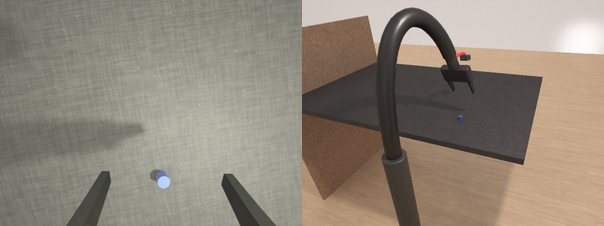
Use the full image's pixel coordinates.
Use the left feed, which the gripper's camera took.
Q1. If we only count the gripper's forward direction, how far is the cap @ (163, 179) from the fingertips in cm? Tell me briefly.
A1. The approach-axis offset between the TCP and the cap @ (163, 179) is 7.6 cm.

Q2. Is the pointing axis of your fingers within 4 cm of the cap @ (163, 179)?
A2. nope

